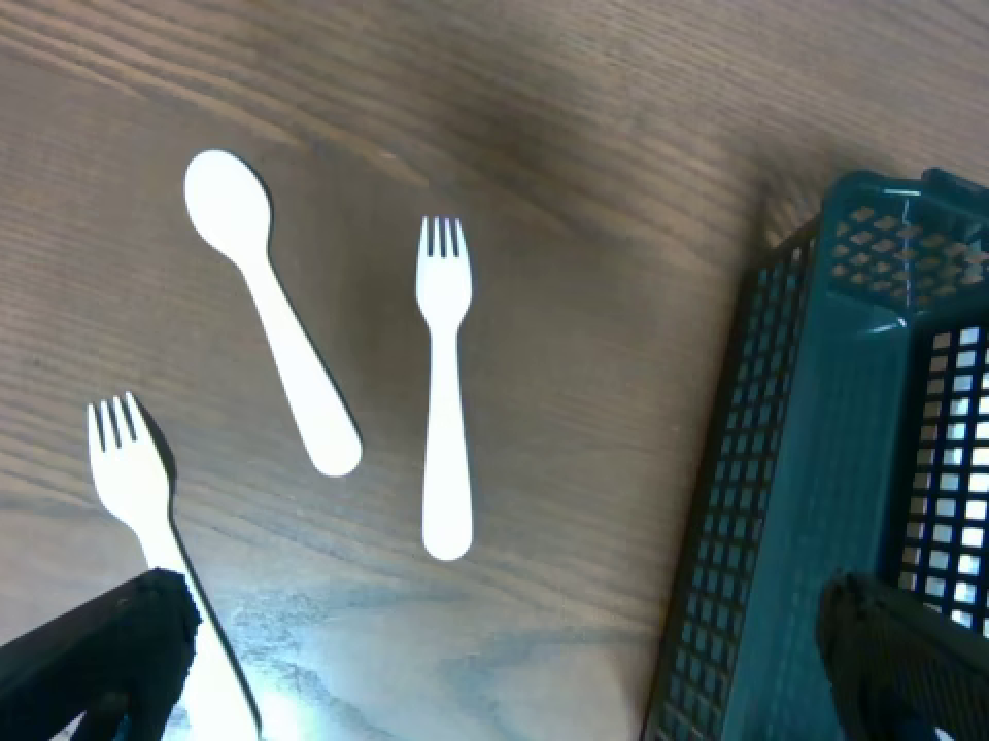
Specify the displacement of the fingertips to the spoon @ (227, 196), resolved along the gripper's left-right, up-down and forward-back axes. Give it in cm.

left by 12.5 centimeters, up by 1.0 centimeters, forward by 23.9 centimeters

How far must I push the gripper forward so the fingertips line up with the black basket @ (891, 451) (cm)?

22.4 centimeters

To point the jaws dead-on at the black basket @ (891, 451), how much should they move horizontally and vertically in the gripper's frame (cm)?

right by 20.5 centimeters, down by 11.9 centimeters

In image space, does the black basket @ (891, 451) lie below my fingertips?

no

